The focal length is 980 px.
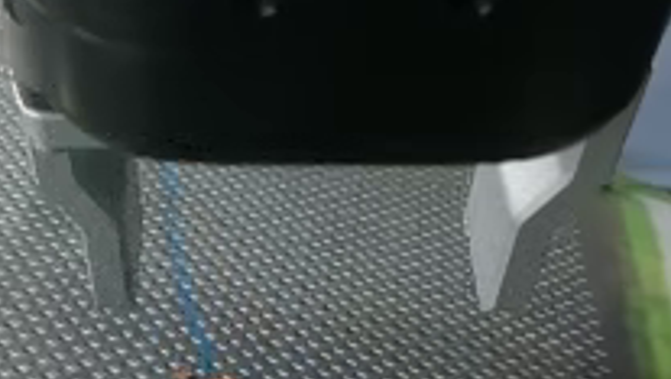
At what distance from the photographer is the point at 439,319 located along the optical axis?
824 mm

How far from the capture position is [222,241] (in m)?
0.83

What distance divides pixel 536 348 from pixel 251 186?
292mm

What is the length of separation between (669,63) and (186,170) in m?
0.68

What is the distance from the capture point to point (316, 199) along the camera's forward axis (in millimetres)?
924

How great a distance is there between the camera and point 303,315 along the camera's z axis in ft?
2.56

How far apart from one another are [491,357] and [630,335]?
15.0 cm

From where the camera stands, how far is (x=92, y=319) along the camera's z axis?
2.340 ft

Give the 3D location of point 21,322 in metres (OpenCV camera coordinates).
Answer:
(-0.227, 0.096, 0.691)

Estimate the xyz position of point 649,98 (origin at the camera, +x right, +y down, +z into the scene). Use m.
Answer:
(0.374, -0.107, 1.238)

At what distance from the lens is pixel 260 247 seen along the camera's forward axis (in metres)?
0.84

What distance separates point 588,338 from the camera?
33.66 inches

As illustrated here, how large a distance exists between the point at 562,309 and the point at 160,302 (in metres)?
0.36

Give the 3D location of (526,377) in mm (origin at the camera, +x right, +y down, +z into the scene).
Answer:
(150, 149, 793)

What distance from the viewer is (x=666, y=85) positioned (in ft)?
4.13

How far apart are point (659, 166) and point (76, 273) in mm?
699

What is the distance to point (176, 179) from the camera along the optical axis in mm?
892
